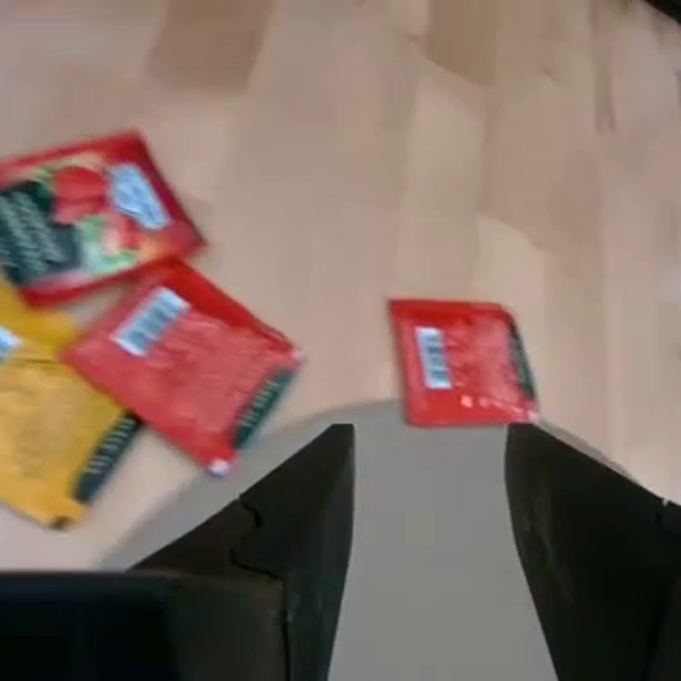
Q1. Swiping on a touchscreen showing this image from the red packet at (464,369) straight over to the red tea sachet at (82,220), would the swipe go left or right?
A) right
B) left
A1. B

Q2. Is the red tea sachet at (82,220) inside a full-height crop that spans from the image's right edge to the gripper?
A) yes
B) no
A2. B

